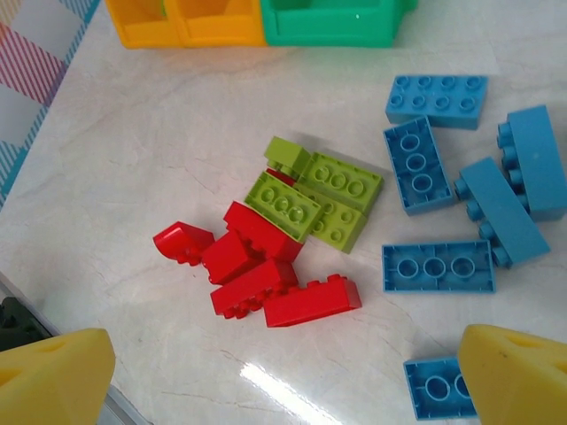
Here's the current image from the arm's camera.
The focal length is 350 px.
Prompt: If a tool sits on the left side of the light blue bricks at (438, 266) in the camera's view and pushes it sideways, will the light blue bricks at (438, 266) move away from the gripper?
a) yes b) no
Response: a)

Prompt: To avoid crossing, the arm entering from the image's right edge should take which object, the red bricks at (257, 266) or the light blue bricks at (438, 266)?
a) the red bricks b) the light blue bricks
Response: b)

